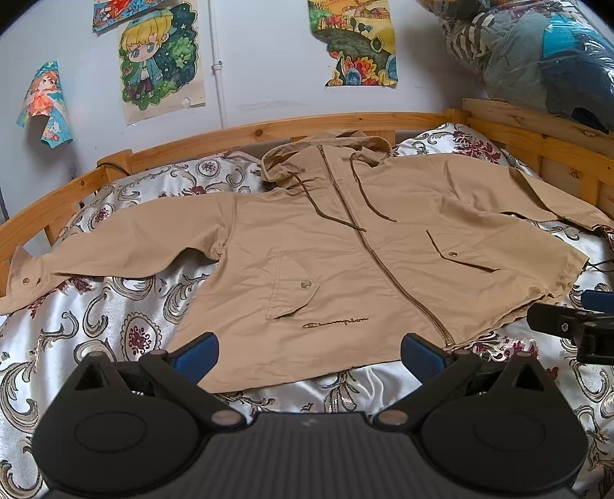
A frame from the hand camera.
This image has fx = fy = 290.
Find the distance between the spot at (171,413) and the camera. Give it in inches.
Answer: around 2.2 inches
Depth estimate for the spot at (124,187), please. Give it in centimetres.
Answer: around 58.4 centimetres
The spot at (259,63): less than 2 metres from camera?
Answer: yes
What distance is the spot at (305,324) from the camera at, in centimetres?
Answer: around 36.1 centimetres
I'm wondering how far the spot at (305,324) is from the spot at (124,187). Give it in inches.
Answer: around 22.2 inches
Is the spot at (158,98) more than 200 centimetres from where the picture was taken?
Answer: no
